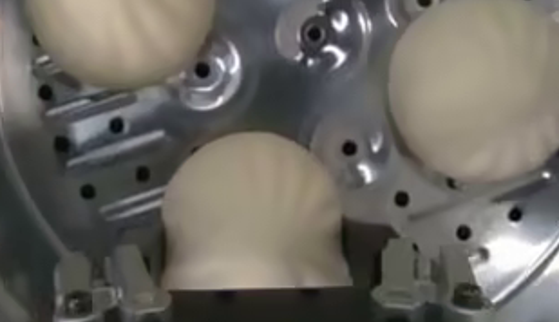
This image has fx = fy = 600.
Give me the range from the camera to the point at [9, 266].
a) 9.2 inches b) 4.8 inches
a
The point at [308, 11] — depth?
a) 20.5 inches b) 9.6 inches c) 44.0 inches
b
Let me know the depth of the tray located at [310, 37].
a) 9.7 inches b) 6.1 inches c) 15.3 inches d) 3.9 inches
a
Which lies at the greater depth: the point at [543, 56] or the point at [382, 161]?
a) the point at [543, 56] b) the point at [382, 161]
b
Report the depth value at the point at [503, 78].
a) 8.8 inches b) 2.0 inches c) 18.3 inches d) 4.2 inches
a
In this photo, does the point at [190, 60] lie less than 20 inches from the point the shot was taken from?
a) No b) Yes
b
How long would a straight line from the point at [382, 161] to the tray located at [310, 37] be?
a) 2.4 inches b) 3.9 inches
a
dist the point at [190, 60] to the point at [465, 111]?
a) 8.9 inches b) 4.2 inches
b
